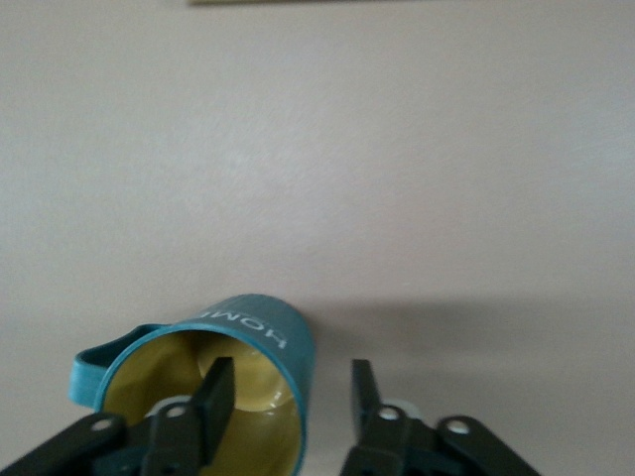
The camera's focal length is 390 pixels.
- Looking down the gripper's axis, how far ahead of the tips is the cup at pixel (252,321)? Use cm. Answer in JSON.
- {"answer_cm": 1.3}
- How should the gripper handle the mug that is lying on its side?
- It should grasp the mug gently but securely by its rim or handle, taking care not to let it roll.
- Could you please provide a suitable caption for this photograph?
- A robotic gripper approaches a mug resting on its side upon a pale surface.
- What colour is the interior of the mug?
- The interior of the mug is yellow.
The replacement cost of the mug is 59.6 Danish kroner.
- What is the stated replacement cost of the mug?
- The stated replacement cost of the mug is 59.6 Danish kroner.
